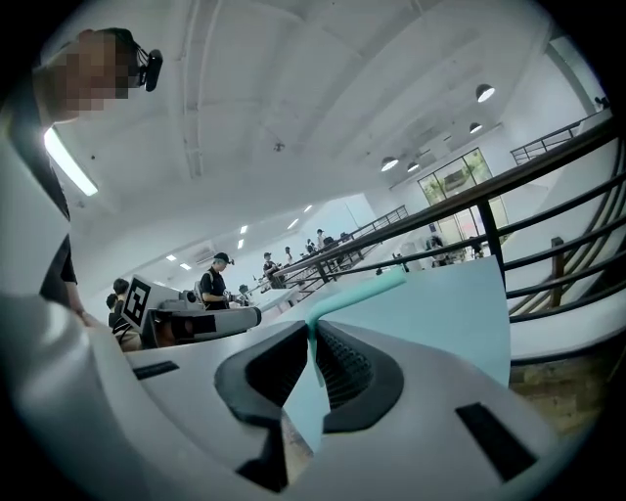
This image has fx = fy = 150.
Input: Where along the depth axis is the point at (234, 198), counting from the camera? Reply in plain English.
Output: The point at (234, 198) sits about 283 centimeters away.
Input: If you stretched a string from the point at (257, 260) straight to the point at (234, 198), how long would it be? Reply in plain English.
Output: The distance is about 322 centimeters.
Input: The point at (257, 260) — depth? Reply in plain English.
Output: 560 centimeters.
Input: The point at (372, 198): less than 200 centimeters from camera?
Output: No
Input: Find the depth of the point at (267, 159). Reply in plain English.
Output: Maybe 324 centimeters.
